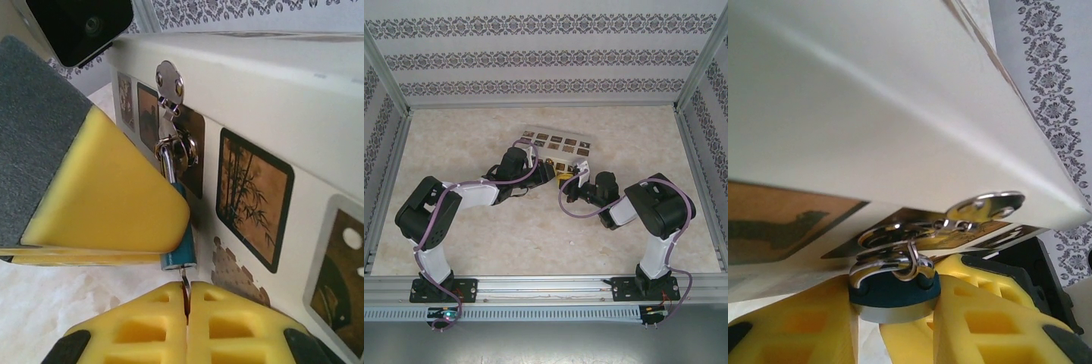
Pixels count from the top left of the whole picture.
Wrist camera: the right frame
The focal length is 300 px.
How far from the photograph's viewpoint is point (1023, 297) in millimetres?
128

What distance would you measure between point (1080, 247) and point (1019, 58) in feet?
1.279

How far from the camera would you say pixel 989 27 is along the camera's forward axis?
21.62 inches

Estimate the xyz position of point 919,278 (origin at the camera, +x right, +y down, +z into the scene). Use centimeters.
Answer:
(0.3, 2.5, 7.7)

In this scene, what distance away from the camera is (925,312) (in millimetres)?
79

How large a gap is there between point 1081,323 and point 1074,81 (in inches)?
21.41

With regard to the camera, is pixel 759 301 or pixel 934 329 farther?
pixel 759 301

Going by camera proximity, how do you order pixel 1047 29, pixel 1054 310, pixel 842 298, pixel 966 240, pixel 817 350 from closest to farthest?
1. pixel 817 350
2. pixel 842 298
3. pixel 966 240
4. pixel 1054 310
5. pixel 1047 29

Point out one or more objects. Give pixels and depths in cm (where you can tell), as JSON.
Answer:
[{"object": "padlock", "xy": [893, 293], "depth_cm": 7.5}, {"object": "cream box", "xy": [845, 97]}]

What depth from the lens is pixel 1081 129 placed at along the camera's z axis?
56.8cm

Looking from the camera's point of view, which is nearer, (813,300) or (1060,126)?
(813,300)

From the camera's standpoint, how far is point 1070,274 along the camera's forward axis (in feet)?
1.956

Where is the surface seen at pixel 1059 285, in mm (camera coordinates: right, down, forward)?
(74, 51, 151)

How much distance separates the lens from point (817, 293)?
0.254 feet

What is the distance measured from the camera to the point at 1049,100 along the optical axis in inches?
23.30

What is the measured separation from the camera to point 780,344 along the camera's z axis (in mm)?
57

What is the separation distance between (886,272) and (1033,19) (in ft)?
2.184
